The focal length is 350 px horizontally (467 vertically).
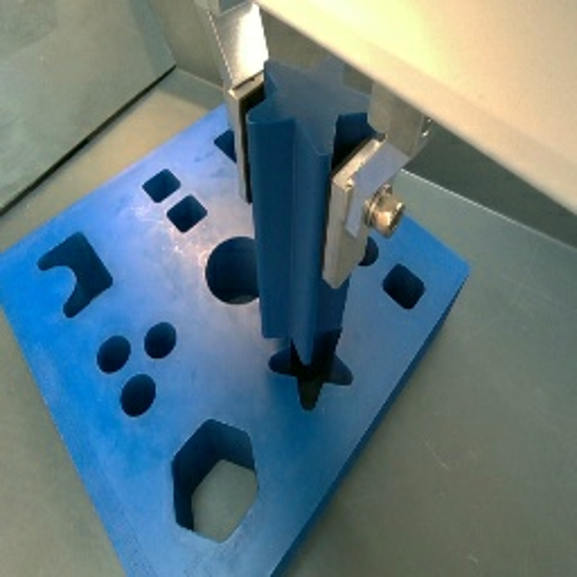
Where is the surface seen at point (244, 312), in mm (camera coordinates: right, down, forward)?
(-23, 11, 213)

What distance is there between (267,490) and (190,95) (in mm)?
363

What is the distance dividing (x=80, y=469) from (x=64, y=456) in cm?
6.7

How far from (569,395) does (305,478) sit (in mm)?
204

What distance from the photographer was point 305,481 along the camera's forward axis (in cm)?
16.9

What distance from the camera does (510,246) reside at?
1.008ft

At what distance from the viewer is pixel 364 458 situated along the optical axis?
223mm

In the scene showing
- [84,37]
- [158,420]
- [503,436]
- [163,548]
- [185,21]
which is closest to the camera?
[163,548]

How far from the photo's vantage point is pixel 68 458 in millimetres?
222

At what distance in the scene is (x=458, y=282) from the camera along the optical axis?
8.87 inches

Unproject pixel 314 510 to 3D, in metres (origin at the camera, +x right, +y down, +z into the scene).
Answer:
(0.015, 0.078, 0.163)

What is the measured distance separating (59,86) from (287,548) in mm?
394

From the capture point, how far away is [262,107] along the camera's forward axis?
12.0 cm

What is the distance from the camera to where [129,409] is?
0.639 feet

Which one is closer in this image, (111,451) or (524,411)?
(111,451)

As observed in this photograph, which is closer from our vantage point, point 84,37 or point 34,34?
point 34,34

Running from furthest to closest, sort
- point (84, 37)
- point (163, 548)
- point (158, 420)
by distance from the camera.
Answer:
1. point (84, 37)
2. point (158, 420)
3. point (163, 548)

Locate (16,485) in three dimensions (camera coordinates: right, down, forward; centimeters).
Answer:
(-16.3, 9.1, 21.4)

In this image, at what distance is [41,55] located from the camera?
353mm

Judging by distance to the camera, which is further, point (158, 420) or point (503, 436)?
point (503, 436)

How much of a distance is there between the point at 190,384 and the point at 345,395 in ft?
0.277

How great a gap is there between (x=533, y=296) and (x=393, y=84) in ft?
0.915

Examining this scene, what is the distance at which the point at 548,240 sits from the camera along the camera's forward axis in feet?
1.022
